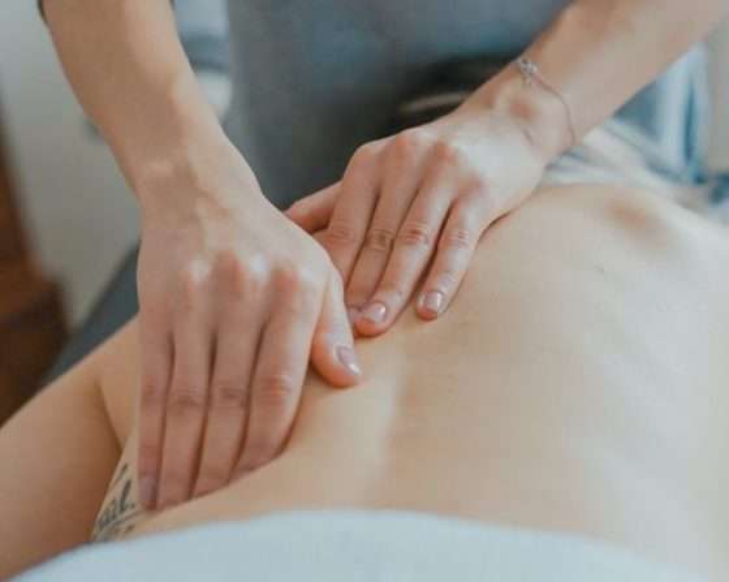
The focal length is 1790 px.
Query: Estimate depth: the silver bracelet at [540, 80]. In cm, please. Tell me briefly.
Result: 95.1cm or so.
